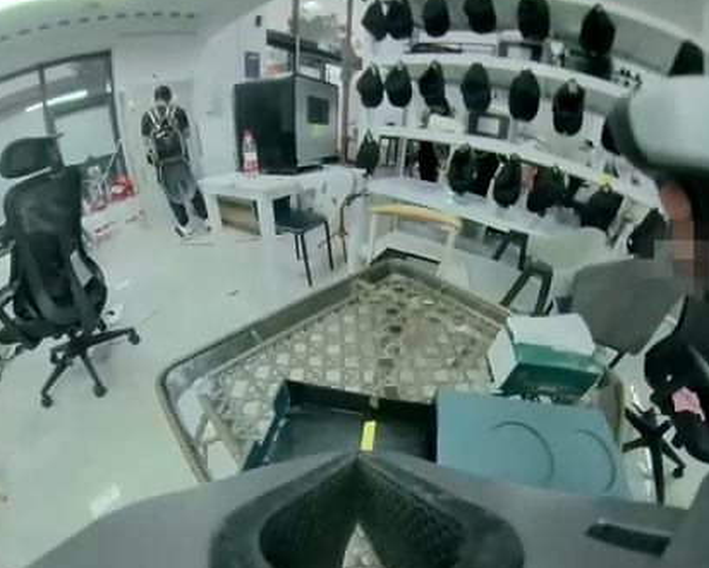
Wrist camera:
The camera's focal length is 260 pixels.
(1) Are the camera and the small green-and-white carton near <551, 354> separated by more than 530 mm? Answer in JSON.
Solution: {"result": false}
(2) Of the lattice table near <380, 328> and the open black box near <309, 428>, which is a longer way from the camera? Answer in JSON.
Solution: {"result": "lattice table"}
(3) How far is pixel <536, 397> from where the picture was taken? (Unit: mm) Answer in JSON.
Solution: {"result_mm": 338}
(4) What distance is there between the open black box near <309, 428> and pixel <193, 441>? (Unit: mm) Answer in JSON.
Solution: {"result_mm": 154}
(5) How far apart are the small green-and-white carton near <551, 354> and the lattice table near <380, 328> in real space, point to point? (Unit: mm) Answer in JSON.
Solution: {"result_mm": 292}
(6) how about pixel <412, 335>, is it farther than 200 mm from the camera
Answer in JSON.
Solution: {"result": true}
(7) Pixel <253, 306> — depth? (Unit: mm) Answer in JSON.
Solution: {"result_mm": 1615}
(8) Which lies at a shorter distance from the camera: pixel <117, 390> or pixel <193, 441>? Answer in JSON.
Solution: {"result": "pixel <193, 441>"}
